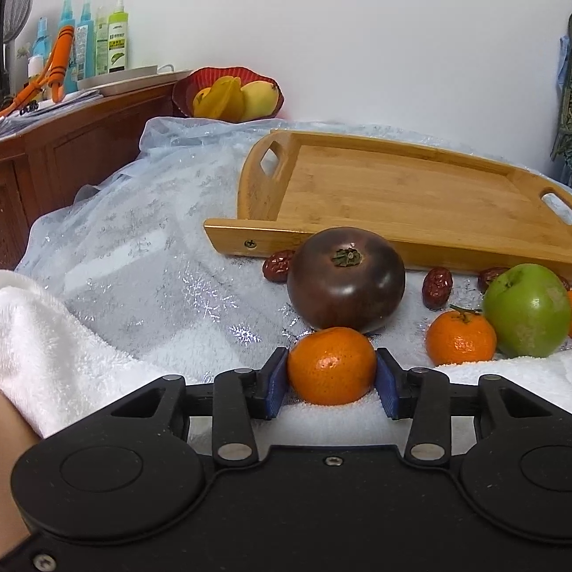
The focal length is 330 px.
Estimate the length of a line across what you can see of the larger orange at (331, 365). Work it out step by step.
Actual size ≈ 3.3 cm
Edge pixels: (324, 329), (340, 404)
Apparent size = sqrt((340 - 324)^2 + (404 - 329)^2) = 77 px
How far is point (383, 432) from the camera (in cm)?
11.7
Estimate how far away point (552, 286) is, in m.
0.154
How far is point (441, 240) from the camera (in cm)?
21.3
